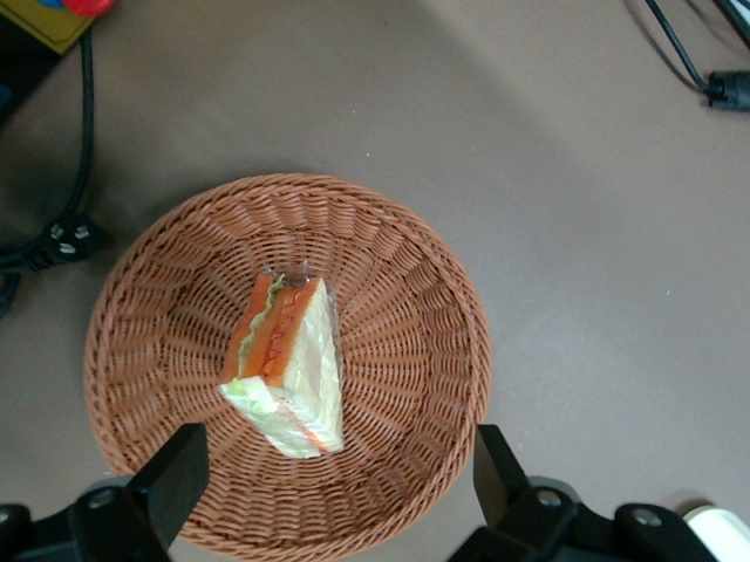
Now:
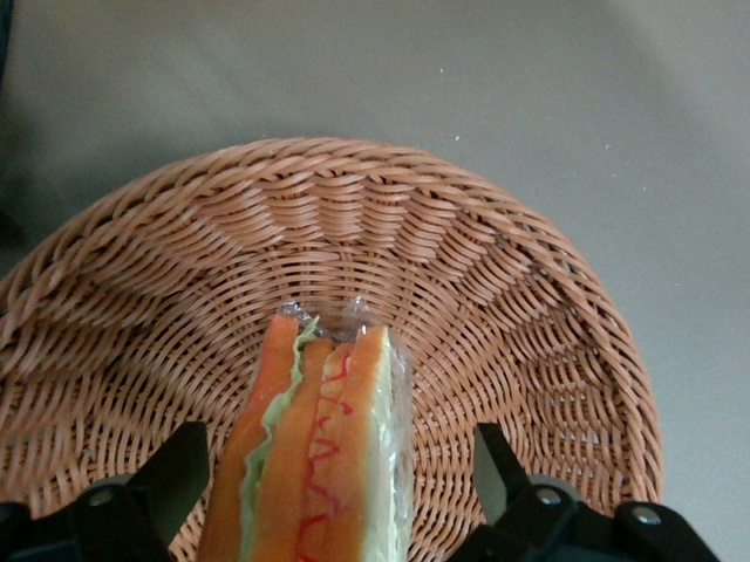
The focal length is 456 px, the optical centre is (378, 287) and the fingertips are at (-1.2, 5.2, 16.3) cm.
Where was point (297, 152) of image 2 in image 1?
[258, 184]
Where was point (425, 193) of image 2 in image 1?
[335, 200]
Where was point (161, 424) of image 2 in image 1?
[201, 342]
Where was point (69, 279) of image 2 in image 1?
[147, 263]
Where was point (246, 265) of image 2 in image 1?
[241, 247]
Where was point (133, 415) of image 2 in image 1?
[185, 338]
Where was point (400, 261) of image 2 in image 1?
[334, 237]
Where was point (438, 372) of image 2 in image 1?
[361, 303]
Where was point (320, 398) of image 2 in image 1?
[281, 315]
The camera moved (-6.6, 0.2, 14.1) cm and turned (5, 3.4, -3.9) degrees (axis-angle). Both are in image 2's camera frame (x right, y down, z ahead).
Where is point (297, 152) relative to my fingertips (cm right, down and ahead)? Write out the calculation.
Match in image 1: (258, 184)
Lens distortion: small
Without the rotation = (258, 184) rotated by (-5, -3.4, 3.9) degrees = (237, 215)
Shift in y = 215 - 152 = 63 px
Pixels from centre = 215 - 287 = -72 px
Depth = (focal length · move down - pixels from centre · move ahead) / shift = (456 · 0.2 - (-72) · 14.1) / 63 = (91.2 - (-1015.2)) / 63 = 1106.4 / 63 = 17.6 cm
Right of the camera = (x - centre x) · depth / focal length = (297 - 378) · 17.6 / 456 = -3.1 cm
Down from the camera = (y - centre y) · depth / focal length = (152 - 287) · 17.6 / 456 = -5.2 cm
From the fingertips = (right, down, depth) - fingertips = (-3.1, -5.2, 17.6) - (-1.2, 5.2, 16.3) = (-1.9, -10.4, 1.3) cm
Would the fingertips close on that exact spot? no
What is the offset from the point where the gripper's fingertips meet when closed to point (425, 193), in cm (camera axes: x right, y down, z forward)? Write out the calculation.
Match in image 1: (335, 200)
Lens distortion: small
Without the rotation = (335, 200) rotated by (-5, -3.4, 3.9) degrees = (313, 237)
Shift in x = 313 - 425 = -112 px
Pixels from centre = 313 - 378 = -65 px
Depth = (focal length · move right - pixels from centre · move ahead) / shift = (456 · (-6.6) - (-65) · 14.1) / (-112) = (-3009.6 - (-916.5)) / (-112) = -2093.1 / (-112) = 18.7 cm
Right of the camera = (x - centre x) · depth / focal length = (425 - 378) · 18.7 / 456 = 1.9 cm
Down from the camera = (y - centre y) · depth / focal length = (193 - 287) · 18.7 / 456 = -3.9 cm
From the fingertips = (right, down, depth) - fingertips = (1.9, -3.9, 18.7) - (-1.2, 5.2, 16.3) = (3.1, -9.1, 2.4) cm
Would the fingertips close on that exact spot? no
